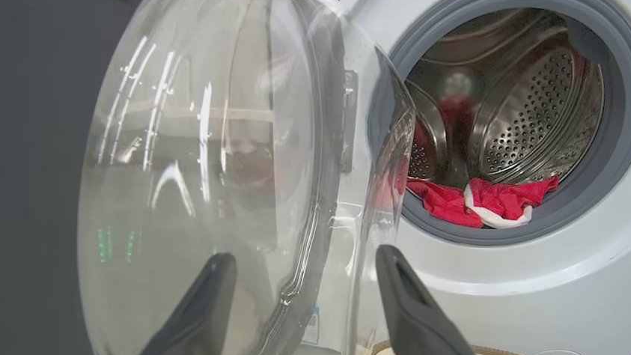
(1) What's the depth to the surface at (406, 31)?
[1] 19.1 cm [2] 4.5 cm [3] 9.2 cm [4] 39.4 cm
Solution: 4
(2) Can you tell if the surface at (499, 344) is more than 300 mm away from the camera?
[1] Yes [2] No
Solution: 1
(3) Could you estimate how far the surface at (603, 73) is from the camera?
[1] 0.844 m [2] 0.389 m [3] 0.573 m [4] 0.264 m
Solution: 2
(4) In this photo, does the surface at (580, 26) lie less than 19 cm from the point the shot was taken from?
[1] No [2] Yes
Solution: 1
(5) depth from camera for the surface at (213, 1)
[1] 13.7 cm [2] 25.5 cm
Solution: 1
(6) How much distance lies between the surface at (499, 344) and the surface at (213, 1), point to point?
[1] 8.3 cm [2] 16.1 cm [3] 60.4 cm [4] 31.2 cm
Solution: 3
